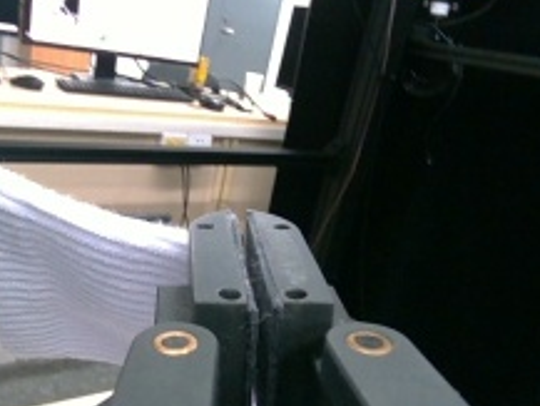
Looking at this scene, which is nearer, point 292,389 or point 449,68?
point 292,389

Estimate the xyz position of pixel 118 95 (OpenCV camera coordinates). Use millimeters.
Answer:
(-475, -335, 1651)

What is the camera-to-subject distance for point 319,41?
1487 millimetres

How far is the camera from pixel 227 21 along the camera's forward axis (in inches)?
192.48

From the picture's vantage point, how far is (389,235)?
5.641ft

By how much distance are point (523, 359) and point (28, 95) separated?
4.725 feet

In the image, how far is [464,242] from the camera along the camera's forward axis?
5.040 ft

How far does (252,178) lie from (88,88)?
1.982 feet

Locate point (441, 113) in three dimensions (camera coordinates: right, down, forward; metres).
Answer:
(0.457, -0.242, 1.575)

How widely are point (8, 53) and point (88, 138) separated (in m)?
0.649

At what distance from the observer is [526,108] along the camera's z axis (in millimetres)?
1406

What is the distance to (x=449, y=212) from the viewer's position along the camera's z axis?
156.7 cm

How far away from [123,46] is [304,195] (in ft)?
2.601

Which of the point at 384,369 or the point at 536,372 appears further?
the point at 536,372

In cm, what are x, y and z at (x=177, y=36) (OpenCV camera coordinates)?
(-32.8, -58.7, 189.9)

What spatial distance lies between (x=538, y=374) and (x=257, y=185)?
952 millimetres

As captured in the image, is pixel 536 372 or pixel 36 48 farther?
pixel 36 48

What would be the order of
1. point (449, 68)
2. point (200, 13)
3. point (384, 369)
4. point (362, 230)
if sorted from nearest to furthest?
point (384, 369) → point (449, 68) → point (362, 230) → point (200, 13)

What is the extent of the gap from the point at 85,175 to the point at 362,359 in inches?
58.94

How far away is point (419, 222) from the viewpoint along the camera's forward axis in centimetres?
163.8

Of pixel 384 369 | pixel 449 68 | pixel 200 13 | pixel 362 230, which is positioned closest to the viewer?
pixel 384 369

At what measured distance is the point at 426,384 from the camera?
2.61 inches

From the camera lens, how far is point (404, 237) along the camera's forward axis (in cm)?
168.8
